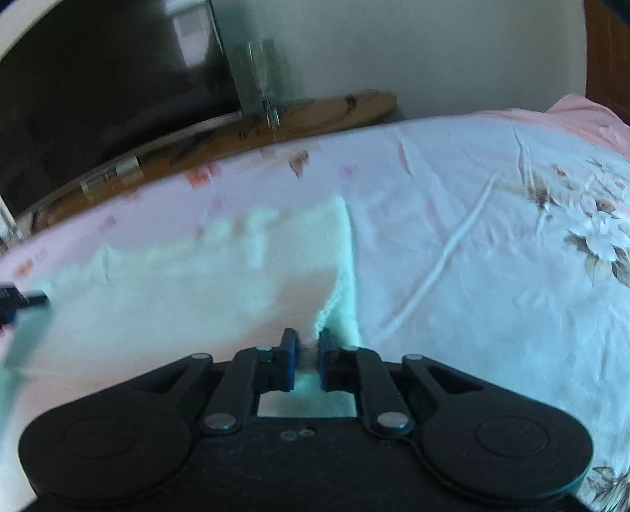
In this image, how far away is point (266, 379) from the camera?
0.097 meters

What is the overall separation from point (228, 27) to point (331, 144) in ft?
2.721

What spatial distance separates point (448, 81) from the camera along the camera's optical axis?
922 mm

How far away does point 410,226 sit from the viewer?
9.41 inches

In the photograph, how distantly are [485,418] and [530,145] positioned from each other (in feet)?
1.473

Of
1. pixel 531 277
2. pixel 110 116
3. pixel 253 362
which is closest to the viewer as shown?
pixel 253 362

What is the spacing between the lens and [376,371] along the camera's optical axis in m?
0.081

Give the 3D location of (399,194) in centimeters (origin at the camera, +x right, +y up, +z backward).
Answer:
(9.2, 7.2, -27.7)

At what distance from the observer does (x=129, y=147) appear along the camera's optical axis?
2.582ft

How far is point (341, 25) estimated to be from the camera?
2.578ft

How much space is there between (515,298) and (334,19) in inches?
43.02

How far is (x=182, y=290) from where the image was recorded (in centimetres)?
22.4

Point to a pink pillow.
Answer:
(583, 118)

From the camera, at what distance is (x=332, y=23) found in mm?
780

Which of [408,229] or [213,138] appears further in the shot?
[213,138]

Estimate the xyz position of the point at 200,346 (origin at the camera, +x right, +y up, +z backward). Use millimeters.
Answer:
(-70, -53, -181)

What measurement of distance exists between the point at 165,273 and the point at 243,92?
0.772 m

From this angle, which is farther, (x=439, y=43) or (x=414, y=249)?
(x=439, y=43)
